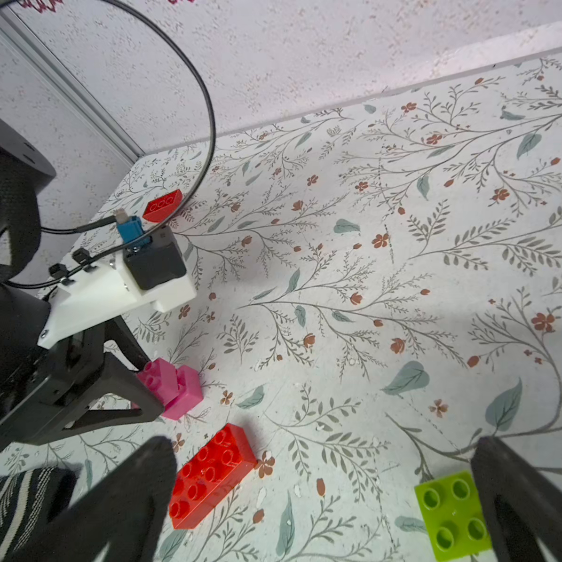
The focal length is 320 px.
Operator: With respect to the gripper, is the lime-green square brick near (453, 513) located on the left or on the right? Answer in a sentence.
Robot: Measured against the claw, the lime-green square brick near (453, 513) lies right.
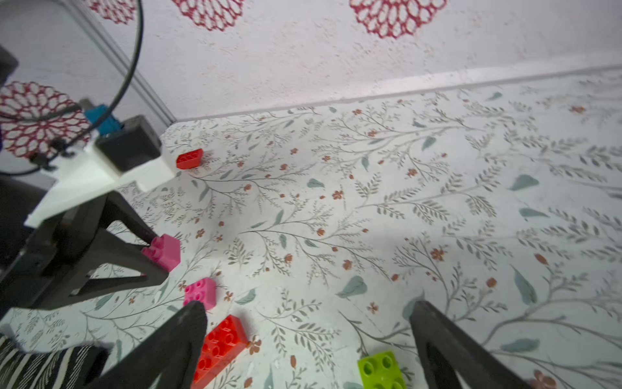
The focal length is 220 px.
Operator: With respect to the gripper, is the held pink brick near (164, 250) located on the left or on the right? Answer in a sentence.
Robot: Measured against the claw, the held pink brick near (164, 250) lies left.
